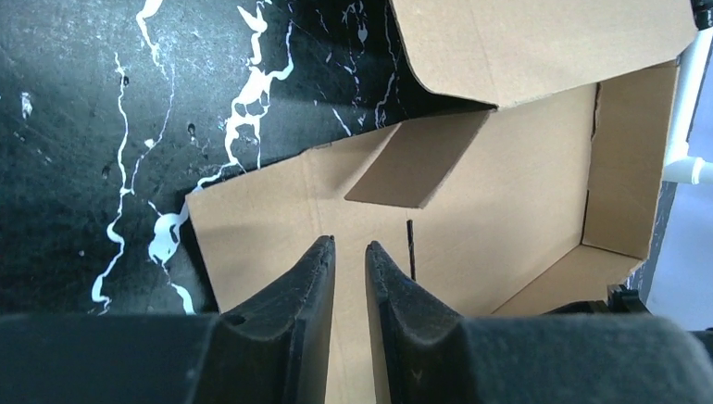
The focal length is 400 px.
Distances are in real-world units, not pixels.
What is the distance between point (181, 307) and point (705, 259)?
78.2 cm

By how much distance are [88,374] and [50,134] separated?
132mm

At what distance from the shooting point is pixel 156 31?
142mm

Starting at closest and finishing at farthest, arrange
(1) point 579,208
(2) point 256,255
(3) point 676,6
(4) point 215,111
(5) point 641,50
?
(4) point 215,111
(2) point 256,255
(5) point 641,50
(3) point 676,6
(1) point 579,208

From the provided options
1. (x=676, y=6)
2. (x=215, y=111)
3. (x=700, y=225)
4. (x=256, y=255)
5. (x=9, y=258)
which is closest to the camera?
(x=9, y=258)

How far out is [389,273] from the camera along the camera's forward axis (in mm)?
105

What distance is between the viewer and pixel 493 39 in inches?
6.70

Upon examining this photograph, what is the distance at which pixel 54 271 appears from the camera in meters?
0.14

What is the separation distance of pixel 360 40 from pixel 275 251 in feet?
0.37

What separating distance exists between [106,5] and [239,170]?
7.4cm

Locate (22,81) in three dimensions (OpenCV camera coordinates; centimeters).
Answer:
(-10.4, -3.8, 12.2)

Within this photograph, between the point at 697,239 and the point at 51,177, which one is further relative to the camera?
the point at 697,239

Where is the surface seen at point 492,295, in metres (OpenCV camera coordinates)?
(0.112, 0.077, 0.332)

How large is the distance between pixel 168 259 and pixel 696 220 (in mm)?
782

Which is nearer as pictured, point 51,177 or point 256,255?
point 51,177

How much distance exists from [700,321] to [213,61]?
82.0cm

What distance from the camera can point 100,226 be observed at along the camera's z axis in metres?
0.14

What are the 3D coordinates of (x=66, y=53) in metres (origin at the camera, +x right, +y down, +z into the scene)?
(-0.094, -0.048, 0.127)

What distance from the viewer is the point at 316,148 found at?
0.19 m

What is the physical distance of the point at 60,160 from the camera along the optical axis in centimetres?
13.2

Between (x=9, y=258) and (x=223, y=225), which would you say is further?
(x=223, y=225)

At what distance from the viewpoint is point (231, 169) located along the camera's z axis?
0.559ft

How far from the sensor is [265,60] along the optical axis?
169mm
